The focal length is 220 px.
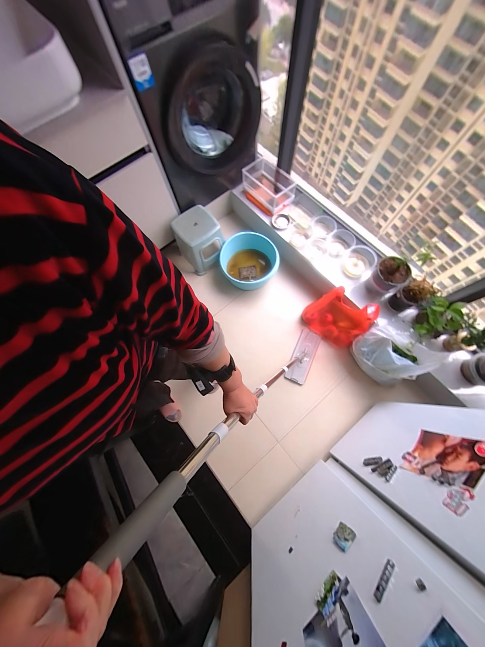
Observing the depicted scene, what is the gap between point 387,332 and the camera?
110.5 centimetres

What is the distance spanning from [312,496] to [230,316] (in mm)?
1090

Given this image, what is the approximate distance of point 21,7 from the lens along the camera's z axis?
62.7 cm

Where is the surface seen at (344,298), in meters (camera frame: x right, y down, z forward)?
(0.565, -0.138, 1.208)

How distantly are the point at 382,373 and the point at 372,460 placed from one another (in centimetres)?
49.7

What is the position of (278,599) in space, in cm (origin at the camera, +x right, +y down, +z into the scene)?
(13.9, 105.6, 83.6)

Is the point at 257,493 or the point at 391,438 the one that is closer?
the point at 391,438

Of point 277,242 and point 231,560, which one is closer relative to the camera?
point 231,560

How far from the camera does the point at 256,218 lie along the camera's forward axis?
5.102 feet

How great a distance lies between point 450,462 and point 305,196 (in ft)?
4.893

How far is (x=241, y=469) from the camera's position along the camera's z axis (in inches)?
45.44

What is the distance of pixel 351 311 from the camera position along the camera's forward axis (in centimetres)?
120.9

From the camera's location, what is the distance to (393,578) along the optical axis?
47.3 centimetres

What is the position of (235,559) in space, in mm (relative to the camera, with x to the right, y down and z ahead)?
(-33, 1130, 1045)

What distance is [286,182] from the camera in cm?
153.2

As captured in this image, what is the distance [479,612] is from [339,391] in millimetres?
964

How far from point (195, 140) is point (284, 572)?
6.774ft

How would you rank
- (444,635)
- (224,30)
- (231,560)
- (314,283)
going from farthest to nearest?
(314,283)
(231,560)
(224,30)
(444,635)

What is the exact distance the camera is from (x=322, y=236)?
140.1 cm

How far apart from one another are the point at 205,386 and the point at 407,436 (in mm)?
1002

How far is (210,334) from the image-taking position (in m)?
0.387

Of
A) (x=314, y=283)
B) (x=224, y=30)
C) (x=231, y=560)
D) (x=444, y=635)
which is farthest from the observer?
(x=314, y=283)

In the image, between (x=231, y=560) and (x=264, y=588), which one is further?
(x=231, y=560)
